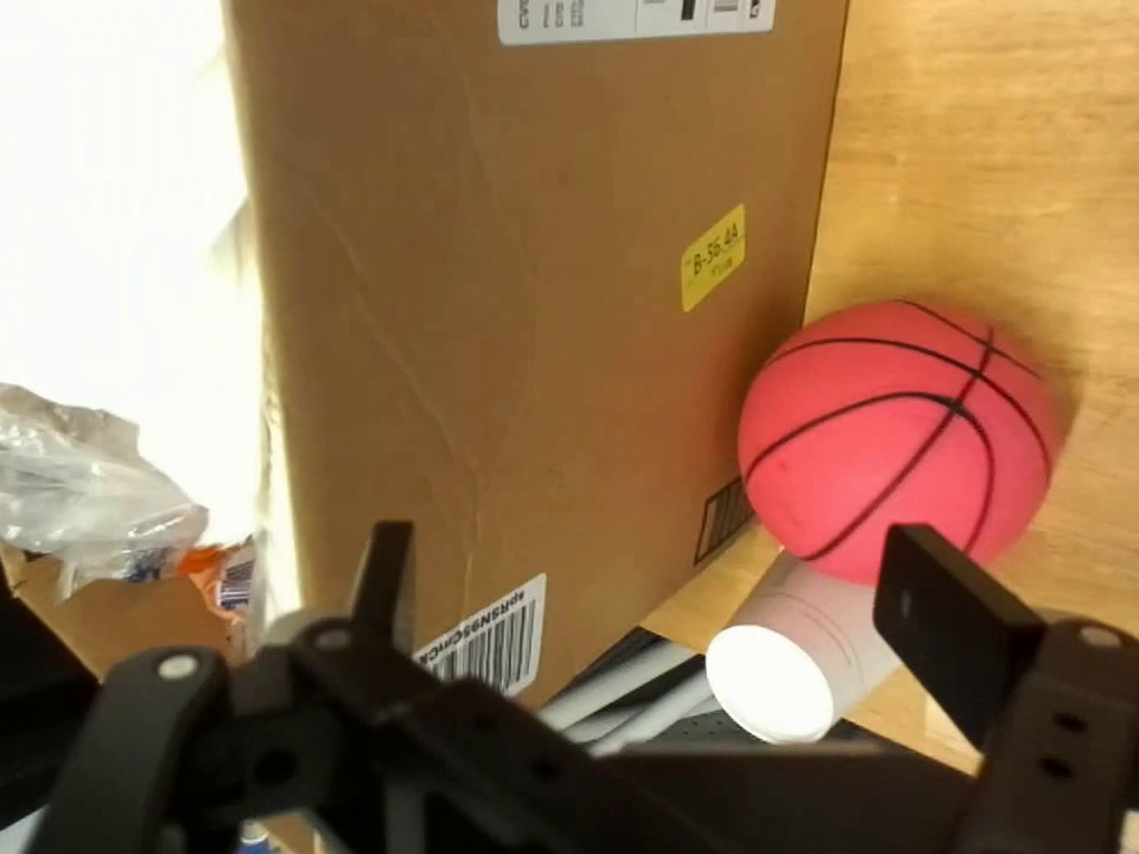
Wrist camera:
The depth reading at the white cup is 0.367 m.
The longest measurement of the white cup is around 0.085 m.
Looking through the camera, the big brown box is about 0.257 m away.
